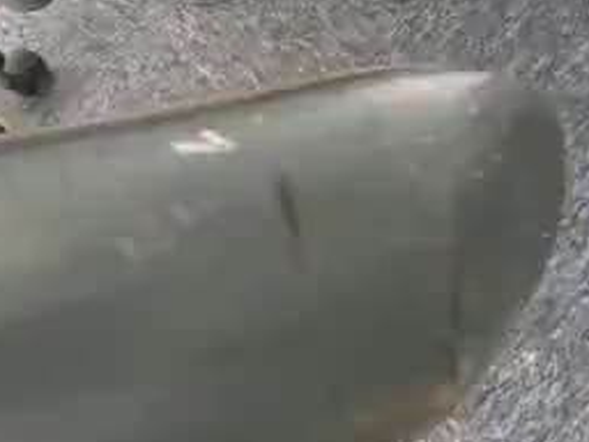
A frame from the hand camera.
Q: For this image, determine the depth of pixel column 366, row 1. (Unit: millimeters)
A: 854 mm.
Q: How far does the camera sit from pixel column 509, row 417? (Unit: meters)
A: 0.621 m.
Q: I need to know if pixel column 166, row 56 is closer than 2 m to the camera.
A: Yes.
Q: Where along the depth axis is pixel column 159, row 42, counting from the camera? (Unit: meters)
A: 0.978 m.
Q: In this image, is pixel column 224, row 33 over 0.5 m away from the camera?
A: Yes.
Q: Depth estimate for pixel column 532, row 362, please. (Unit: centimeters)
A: 63.1 cm.
